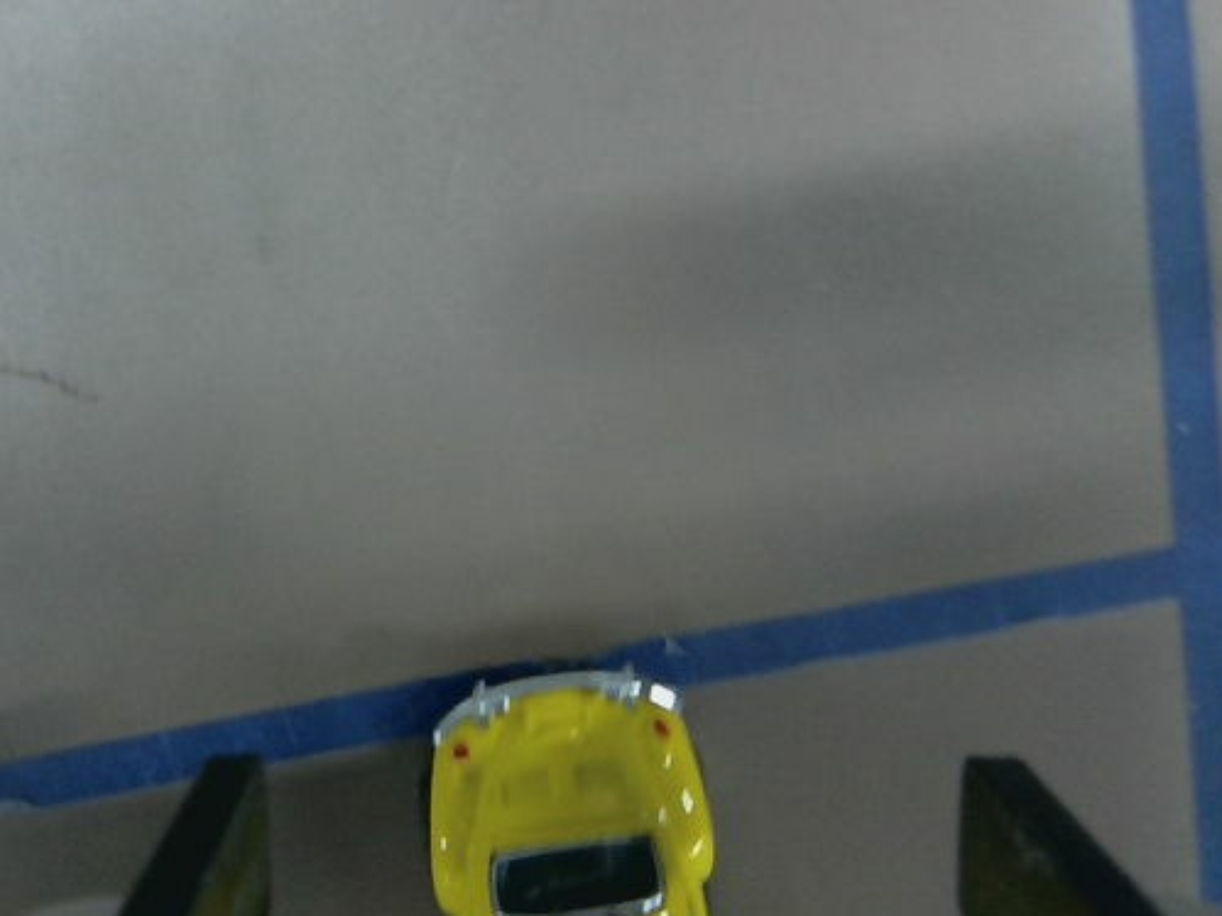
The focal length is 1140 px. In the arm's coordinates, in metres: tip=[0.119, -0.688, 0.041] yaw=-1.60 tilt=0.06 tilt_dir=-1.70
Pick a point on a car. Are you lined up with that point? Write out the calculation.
Car: at (571, 838)
Where the gripper would land: (586, 719)
Error right in the image ≈ -0.005 m
Error up in the image ≈ -0.014 m
Image right, in the arm's axes = (cos(yaw), sin(yaw)) = (cos(-1.60), sin(-1.60)) = (-0.029, -1.000)
Image up, in the arm's axes = (-sin(yaw), cos(yaw)) = (1.000, -0.029)
Move = error right × image right + error up × image up = -0.005 × (-0.029, -1.000) + (-0.014) × (1.000, -0.029) = (-0.014, 0.005) m
Target = tip + move = (0.119, -0.688) + (-0.014, 0.005) = (0.105, -0.683) m
Length of the move = √((-0.014)² + 0.005²) = 0.015 m
Lined up (within 0.02 m)? 0.015 < 0.02, so yes
